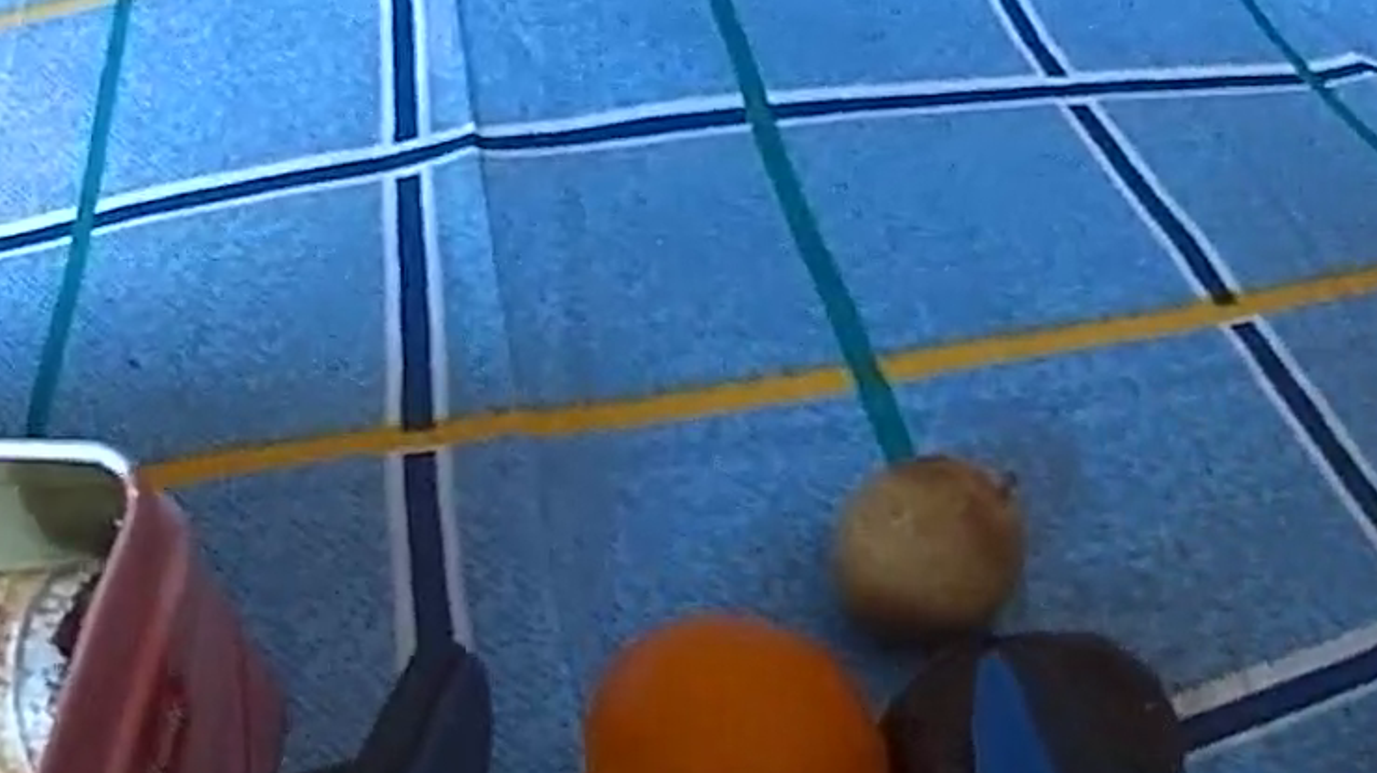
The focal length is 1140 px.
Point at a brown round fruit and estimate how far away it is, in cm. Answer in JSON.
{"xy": [930, 539], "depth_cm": 14.8}
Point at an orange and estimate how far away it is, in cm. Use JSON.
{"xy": [735, 757], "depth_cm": 11.8}
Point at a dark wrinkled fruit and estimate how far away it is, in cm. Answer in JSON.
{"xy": [930, 749], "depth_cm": 12.7}
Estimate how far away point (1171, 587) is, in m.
0.165
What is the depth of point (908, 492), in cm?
15.3
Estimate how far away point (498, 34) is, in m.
0.255
